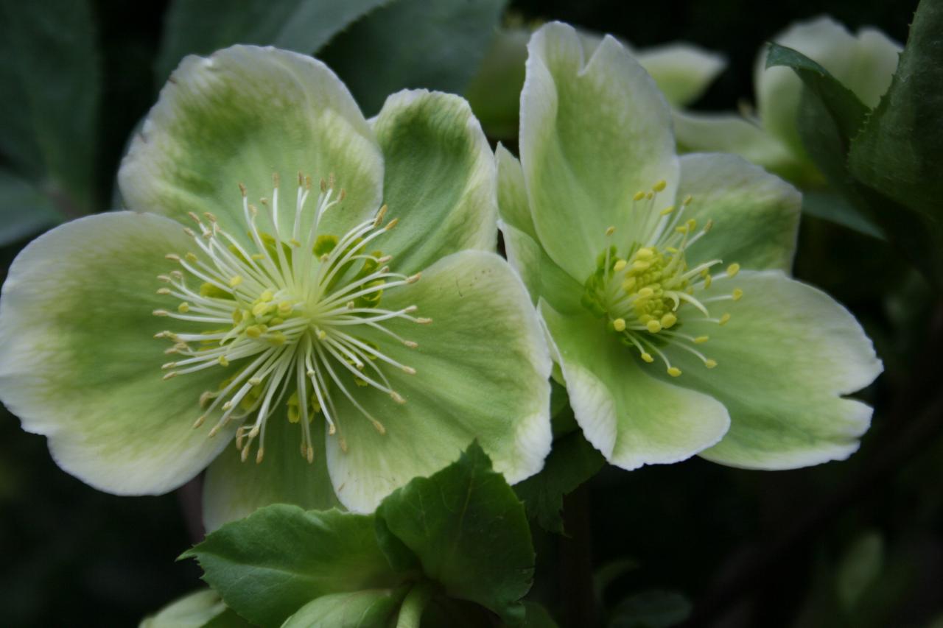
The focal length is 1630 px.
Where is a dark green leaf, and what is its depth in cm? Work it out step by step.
Position in the image: (467, 534)
Edge pixels: (421, 479), (524, 613)
Size in pixels = sqrt((524 - 421)^2 + (613 - 479)^2) = 169 px
True size: about 1.8 cm
Depth = focal length * true size / size in pixels = 1630 * 1.8 / 169 = 17.4 cm
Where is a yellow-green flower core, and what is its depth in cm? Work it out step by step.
Position in the image: (284, 316)
Edge pixels: (211, 436), (343, 192)
Size in pixels = sqrt((343 - 211)^2 + (436 - 192)^2) = 277 px
True size: about 3.3 cm
Depth = focal length * true size / size in pixels = 1630 * 3.3 / 277 = 19.4 cm
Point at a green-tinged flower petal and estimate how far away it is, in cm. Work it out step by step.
Position in the image: (252, 138)
Edge pixels: (131, 144), (370, 135)
Size in pixels = sqrt((370 - 131)^2 + (144 - 135)^2) = 239 px
True size: about 2.8 cm
Depth = focal length * true size / size in pixels = 1630 * 2.8 / 239 = 19.1 cm
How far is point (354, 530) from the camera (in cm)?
17.4
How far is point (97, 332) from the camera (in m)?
0.188
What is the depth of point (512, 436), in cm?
17.7
